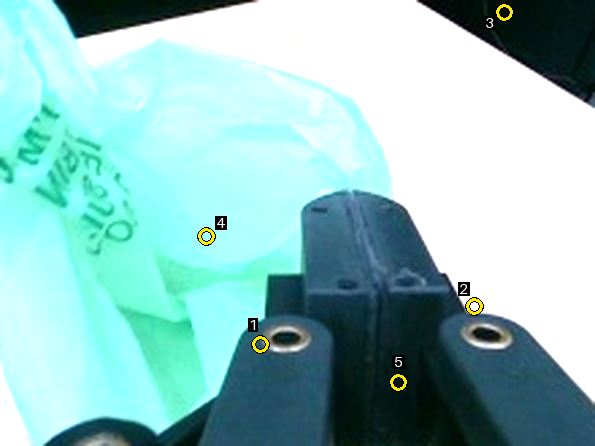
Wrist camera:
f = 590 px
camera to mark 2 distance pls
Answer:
37.6 cm
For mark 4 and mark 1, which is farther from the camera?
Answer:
Mark 4
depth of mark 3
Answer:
158.7 cm
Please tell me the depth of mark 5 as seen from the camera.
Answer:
8.2 cm
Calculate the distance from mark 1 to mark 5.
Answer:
2.3 cm
